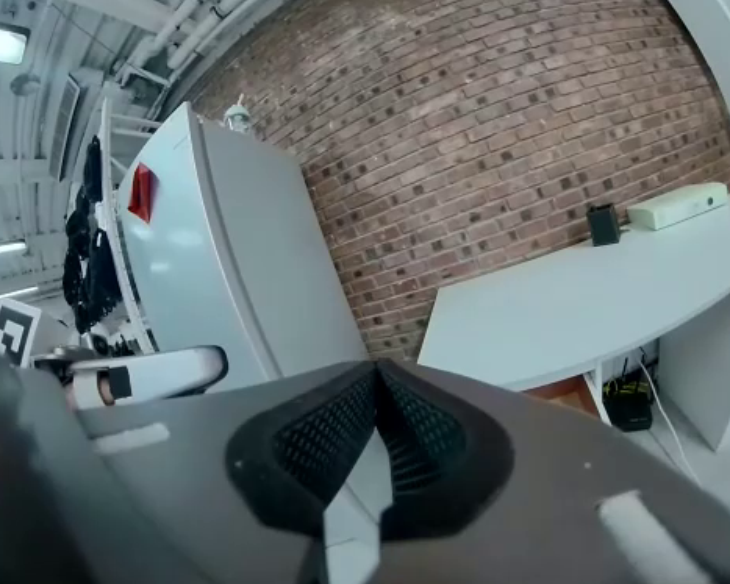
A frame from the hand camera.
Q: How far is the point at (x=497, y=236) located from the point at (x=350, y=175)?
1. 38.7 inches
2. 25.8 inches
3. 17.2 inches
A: 2.
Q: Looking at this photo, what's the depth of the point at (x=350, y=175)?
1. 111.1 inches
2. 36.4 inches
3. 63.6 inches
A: 2.
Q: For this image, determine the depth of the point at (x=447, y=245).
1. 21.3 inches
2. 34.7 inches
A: 2.
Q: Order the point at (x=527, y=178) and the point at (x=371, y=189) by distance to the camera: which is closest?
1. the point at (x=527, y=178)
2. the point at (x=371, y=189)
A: 1.
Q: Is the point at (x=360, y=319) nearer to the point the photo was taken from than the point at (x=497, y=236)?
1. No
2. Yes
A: 1.
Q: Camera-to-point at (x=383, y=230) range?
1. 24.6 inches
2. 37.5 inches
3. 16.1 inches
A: 2.
